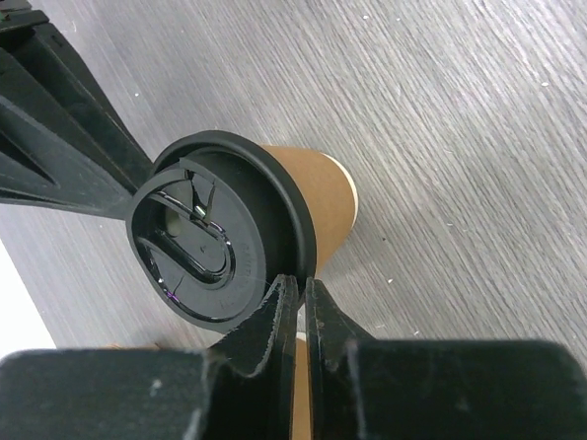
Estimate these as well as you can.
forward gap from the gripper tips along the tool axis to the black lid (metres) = 0.019
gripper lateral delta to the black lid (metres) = 0.031 to the left
